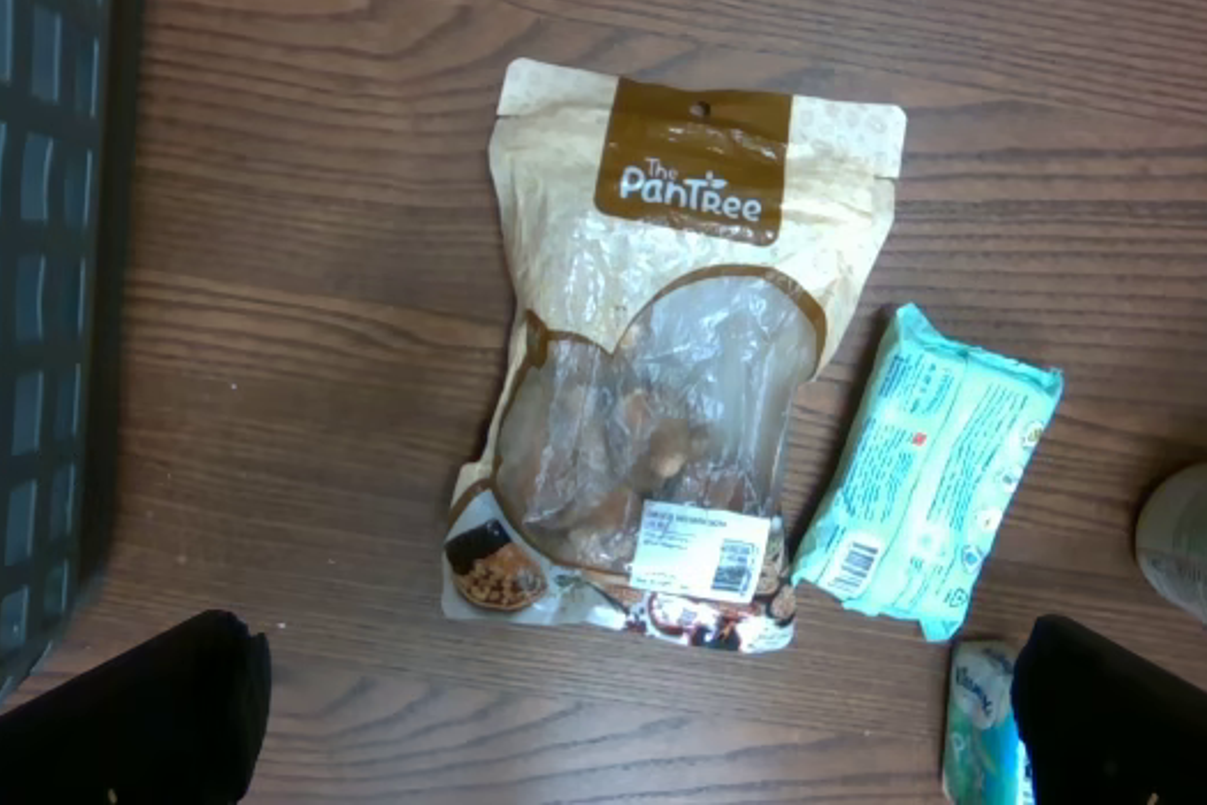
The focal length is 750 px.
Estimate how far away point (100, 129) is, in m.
0.26
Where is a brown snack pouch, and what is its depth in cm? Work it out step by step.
Position in the image: (697, 203)
Endpoints: (635, 628), (703, 92)
Apparent span = sqrt((703 - 635)^2 + (628 - 92)^2) = 540 px
Actual span ≈ 21.4 cm
Depth = focal length * actual span / apparent span = 750 * 21.4 / 540 = 29.7 cm
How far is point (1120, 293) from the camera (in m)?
0.32
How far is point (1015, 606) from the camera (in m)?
0.33
